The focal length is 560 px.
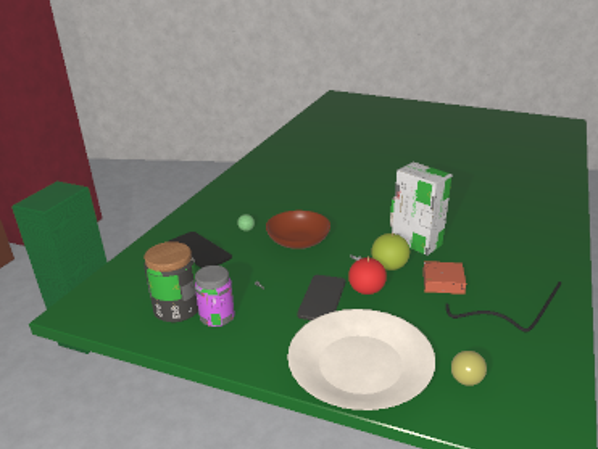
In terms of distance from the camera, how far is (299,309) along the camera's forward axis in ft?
3.53

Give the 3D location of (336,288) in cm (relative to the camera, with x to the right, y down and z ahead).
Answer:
(7.6, 13.1, 113.3)

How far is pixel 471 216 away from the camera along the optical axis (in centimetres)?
140.6

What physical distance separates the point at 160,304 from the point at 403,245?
500mm

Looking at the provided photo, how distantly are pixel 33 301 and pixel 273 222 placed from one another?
1.79 m

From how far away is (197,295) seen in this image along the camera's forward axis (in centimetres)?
102.6

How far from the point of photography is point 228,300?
1.03 meters

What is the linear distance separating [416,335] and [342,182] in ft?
2.27

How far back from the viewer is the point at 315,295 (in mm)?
1116

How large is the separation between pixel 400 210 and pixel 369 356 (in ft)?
1.34

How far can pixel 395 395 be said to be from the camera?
86.9cm

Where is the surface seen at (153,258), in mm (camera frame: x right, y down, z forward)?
(-258, 62, 1021)

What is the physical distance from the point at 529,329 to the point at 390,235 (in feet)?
1.10

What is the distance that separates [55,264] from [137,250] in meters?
0.98

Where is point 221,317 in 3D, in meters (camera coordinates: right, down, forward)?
(-0.141, 0.172, 1.036)

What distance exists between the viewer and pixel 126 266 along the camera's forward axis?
123.8 cm

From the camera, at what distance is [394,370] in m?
0.93

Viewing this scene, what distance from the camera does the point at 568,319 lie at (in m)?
1.04
